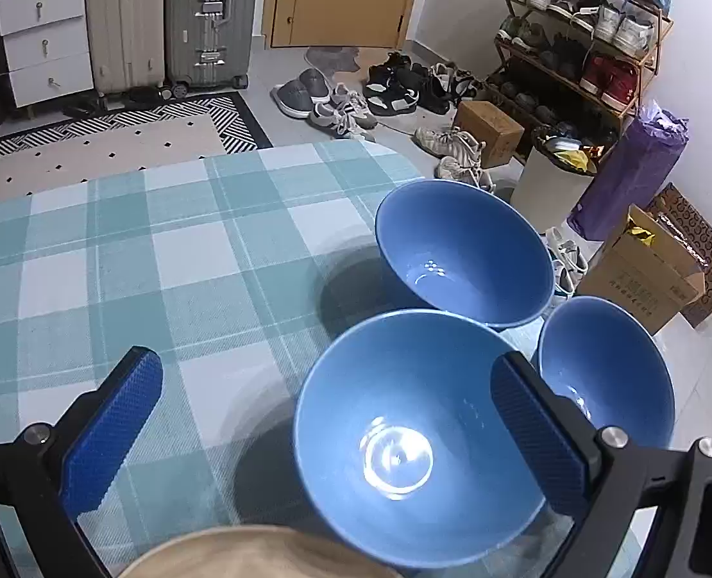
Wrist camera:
Q: Depth estimate for the spot at pixel (x=381, y=47), please. [inches]
A: 102 inches
Q: Which object has the greater depth, the spot at pixel (x=339, y=340) or the spot at pixel (x=22, y=241)?
A: the spot at pixel (x=22, y=241)
Q: Out of the spot at pixel (x=340, y=384) and the spot at pixel (x=644, y=142), which one is the farther away?
A: the spot at pixel (x=644, y=142)
